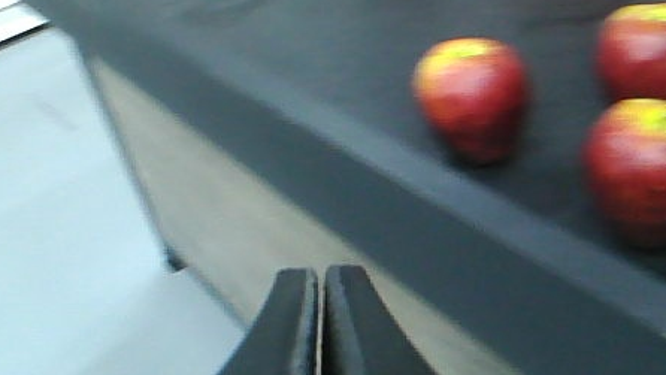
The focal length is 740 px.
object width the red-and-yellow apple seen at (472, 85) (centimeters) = 7.1
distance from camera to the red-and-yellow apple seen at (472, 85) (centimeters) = 48.6
